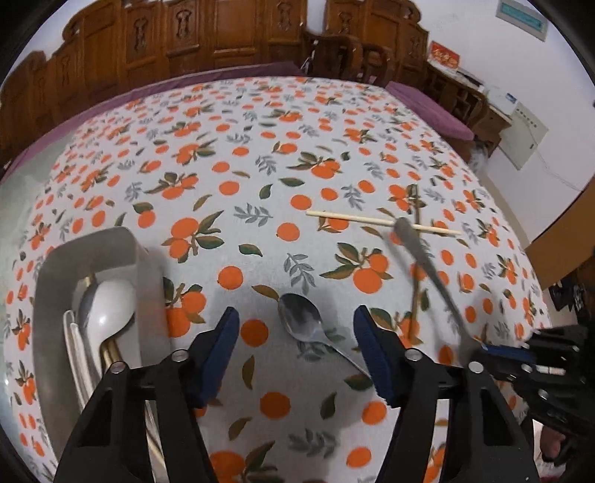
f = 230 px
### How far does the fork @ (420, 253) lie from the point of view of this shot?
Roughly 21.8 cm from the viewpoint.

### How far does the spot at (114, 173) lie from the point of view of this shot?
Roughly 22.8 cm from the viewpoint.

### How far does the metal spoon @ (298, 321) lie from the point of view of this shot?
Roughly 16.1 cm from the viewpoint.

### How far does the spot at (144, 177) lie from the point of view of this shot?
Roughly 22.8 cm from the viewpoint.

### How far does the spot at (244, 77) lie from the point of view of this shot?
Roughly 70.0 cm from the viewpoint.

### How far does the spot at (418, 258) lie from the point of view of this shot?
Roughly 21.5 cm from the viewpoint.

